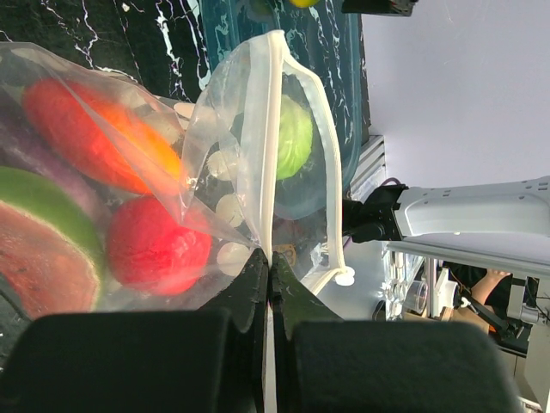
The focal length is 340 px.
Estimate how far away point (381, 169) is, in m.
0.824
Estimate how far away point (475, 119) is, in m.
0.676
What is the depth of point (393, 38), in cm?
68.3
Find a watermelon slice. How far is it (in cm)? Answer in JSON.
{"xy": [43, 258], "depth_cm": 20.9}
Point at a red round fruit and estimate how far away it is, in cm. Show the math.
Pixel: (160, 244)
Edges: (112, 222), (196, 280)
Size in pixels = √((196 - 112)² + (280 - 222)²) = 102 px
Actual size ≈ 7.2 cm
Depth = focal length × actual size / size in pixels = 340 × 7.2 / 102 = 24.0 cm
